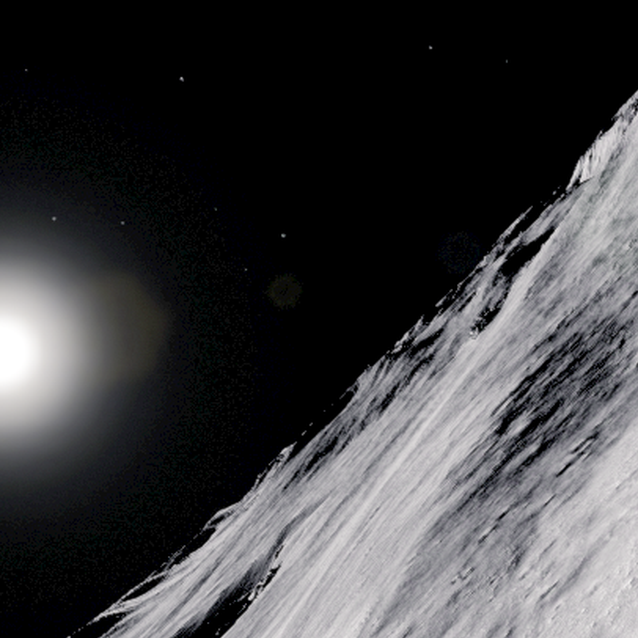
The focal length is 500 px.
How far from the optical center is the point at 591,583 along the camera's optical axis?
792 cm

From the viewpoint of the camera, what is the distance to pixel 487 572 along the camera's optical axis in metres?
12.4

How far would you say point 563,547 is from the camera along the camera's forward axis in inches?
396

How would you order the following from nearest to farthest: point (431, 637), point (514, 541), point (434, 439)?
point (431, 637) < point (514, 541) < point (434, 439)

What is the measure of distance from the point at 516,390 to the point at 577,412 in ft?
38.8

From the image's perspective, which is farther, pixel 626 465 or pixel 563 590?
pixel 626 465

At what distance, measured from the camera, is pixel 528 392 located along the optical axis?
27.1 meters

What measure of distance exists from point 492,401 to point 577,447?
59.3 feet

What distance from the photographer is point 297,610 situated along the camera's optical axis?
37.5 metres

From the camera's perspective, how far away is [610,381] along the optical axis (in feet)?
61.9

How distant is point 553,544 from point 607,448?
13.6ft

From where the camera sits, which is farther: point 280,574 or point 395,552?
point 280,574

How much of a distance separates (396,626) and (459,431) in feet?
65.6

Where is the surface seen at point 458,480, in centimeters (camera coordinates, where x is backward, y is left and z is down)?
(-2265, -633, 708)

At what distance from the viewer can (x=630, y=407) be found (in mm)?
14638

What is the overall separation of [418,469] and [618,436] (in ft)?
72.1

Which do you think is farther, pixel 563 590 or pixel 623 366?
pixel 623 366

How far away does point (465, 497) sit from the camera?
19.7 metres

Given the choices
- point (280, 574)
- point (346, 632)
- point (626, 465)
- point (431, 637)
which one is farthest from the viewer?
point (280, 574)

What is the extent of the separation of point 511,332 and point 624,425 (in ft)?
165

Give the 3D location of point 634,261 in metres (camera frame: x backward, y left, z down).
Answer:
(-36.67, -24.50, -4.47)

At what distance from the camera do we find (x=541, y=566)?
10.2 m

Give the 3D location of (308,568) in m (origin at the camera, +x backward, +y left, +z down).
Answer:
(-63.55, 0.74, 29.53)
